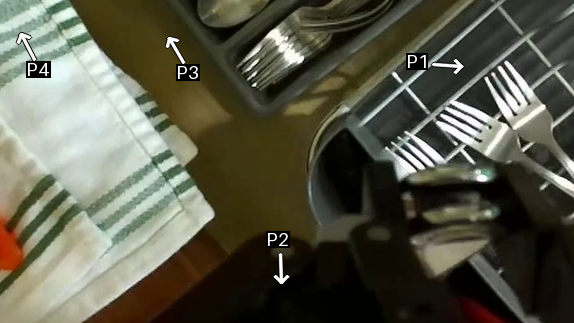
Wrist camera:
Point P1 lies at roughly 46 cm from the camera.
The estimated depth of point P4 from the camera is 41 cm.
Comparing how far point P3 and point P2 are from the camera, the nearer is point P2.
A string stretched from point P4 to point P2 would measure 35 cm.
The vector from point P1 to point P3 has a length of 24 cm.
